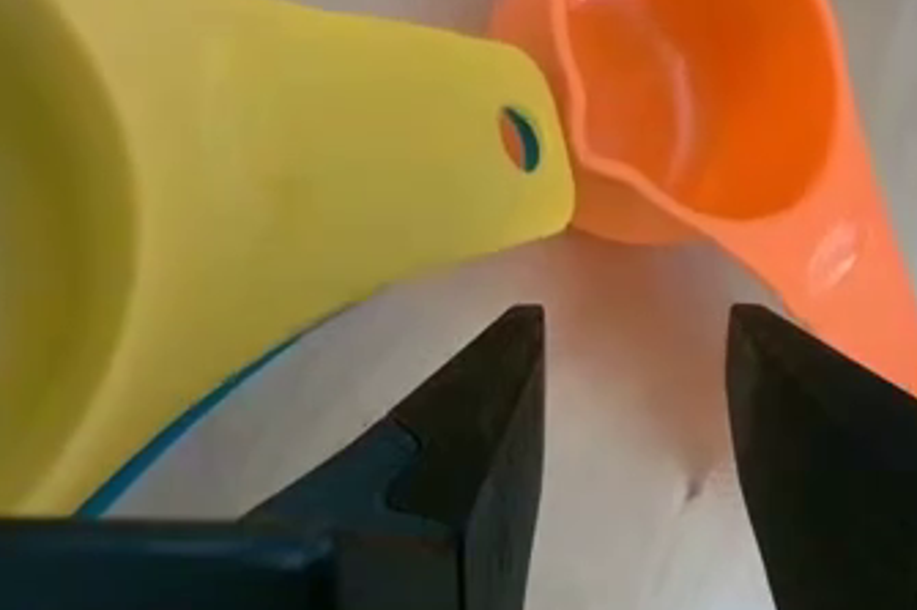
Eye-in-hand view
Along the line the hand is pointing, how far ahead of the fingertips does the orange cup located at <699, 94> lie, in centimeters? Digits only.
10.1
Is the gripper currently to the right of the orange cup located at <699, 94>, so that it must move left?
no
